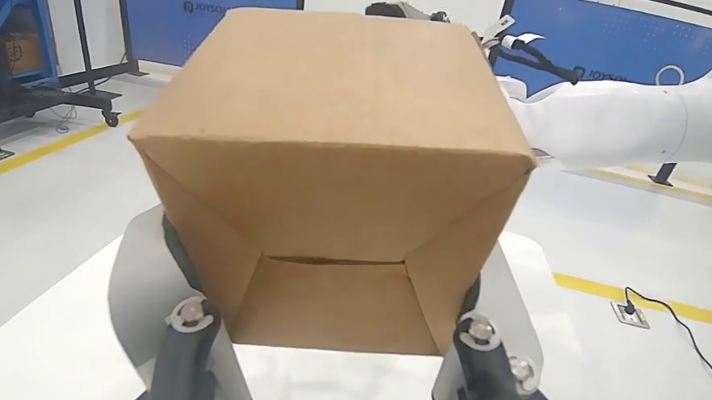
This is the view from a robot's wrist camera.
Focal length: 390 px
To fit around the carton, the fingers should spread eighty-three millimetres.
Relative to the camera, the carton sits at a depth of seventy-eight millimetres.
